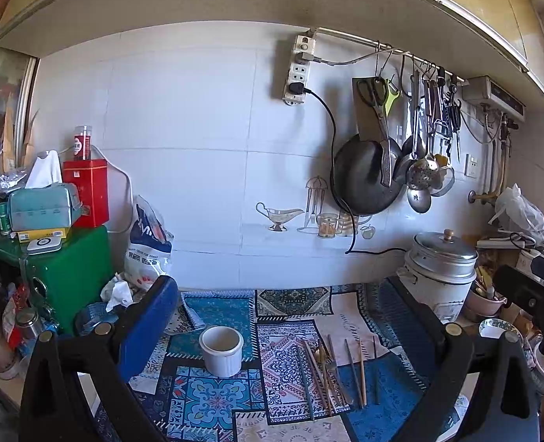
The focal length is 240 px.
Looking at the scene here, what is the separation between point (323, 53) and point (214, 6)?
0.324 m

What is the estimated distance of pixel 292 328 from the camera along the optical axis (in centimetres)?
63.2

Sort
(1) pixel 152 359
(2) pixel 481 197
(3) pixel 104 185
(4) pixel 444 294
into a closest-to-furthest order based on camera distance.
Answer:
1. (1) pixel 152 359
2. (4) pixel 444 294
3. (3) pixel 104 185
4. (2) pixel 481 197

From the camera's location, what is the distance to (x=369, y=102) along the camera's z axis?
0.520m

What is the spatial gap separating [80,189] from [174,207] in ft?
0.958

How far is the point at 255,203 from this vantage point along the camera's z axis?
2.134ft

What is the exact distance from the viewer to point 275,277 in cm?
72.1

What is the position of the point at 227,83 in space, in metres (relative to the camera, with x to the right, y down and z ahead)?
(-0.121, -0.359, 0.551)

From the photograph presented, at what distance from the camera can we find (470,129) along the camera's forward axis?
2.063ft

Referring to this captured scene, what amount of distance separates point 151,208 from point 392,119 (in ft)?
2.343

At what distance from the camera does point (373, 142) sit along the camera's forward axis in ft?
1.786

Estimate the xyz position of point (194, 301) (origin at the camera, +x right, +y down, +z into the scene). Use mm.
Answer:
(-240, 251, 687)

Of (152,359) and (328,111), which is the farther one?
(328,111)

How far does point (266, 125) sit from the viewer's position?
1.948 ft

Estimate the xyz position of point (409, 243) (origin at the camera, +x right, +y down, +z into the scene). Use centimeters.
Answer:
(47.3, 8.1, 73.4)

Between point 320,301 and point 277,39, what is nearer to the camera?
point 277,39

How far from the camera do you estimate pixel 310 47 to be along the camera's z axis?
50.0cm

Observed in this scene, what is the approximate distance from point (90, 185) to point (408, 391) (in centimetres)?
94.6

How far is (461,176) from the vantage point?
26.84 inches

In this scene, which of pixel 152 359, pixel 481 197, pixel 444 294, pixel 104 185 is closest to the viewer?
pixel 152 359

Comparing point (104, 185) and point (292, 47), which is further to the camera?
point (104, 185)

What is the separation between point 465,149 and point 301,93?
0.661 metres

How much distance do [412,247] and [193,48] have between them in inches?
33.90
